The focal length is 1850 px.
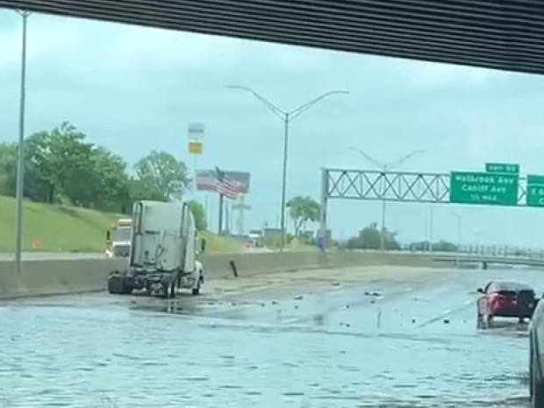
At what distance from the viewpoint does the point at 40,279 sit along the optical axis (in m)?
56.9

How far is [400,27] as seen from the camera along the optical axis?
1802 inches

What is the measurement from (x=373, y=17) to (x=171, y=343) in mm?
14685

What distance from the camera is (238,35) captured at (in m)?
48.5

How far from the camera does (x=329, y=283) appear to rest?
2964 inches

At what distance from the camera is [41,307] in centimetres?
4664

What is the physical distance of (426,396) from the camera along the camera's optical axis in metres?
22.1

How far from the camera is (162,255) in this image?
57882mm

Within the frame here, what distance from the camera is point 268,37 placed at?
48771 mm

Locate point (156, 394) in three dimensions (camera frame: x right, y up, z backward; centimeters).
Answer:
(-131, -216, -2098)

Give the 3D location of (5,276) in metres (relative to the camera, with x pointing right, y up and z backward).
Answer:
(-7.75, -2.12, -53.58)

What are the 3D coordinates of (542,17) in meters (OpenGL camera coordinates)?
(6.14, 4.25, -42.66)

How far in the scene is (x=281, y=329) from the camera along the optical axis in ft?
124
